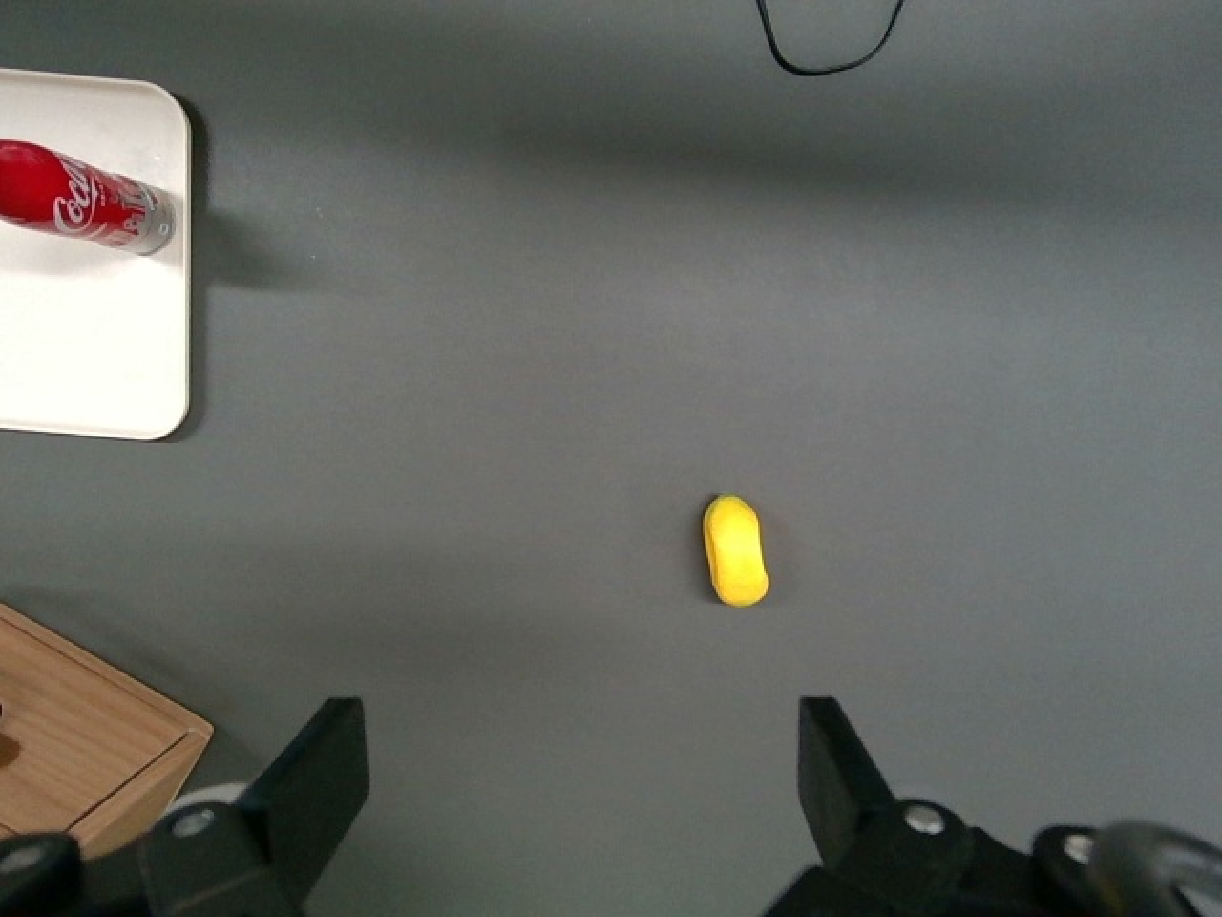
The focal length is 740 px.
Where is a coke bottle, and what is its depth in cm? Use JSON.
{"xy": [86, 197], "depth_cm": 47.5}
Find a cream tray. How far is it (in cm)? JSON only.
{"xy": [86, 354], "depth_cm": 57.2}
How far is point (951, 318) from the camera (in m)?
0.583
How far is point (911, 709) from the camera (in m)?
0.622
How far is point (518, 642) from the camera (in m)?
0.609
